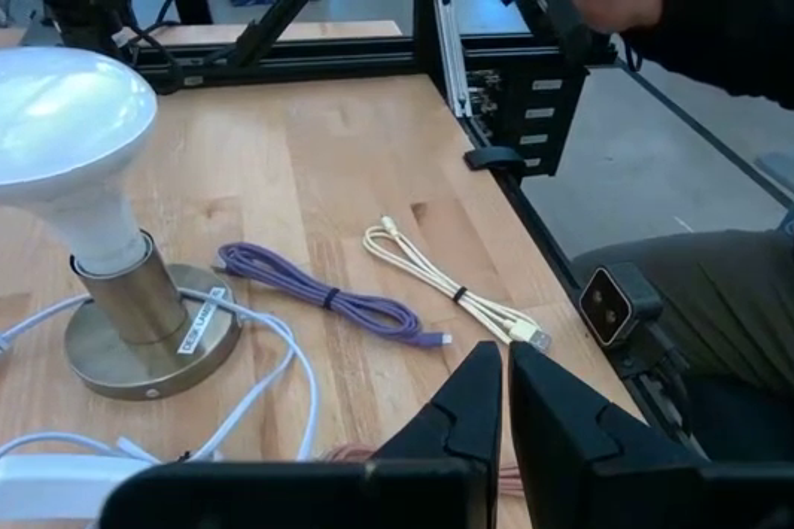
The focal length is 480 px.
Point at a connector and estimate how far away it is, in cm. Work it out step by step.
Location: (520, 330)
Opposite edges: (512, 328), (551, 343)
Size in pixels = sqrt((551 - 512)^2 + (343 - 328)^2) = 42 px
Real size ≈ 2.9 cm
Distance = focal length * real size / size in pixels = 480 * 2.9 / 42 = 33.1 cm
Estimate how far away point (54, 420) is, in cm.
27.4
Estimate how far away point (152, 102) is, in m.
0.214
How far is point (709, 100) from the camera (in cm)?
249.0
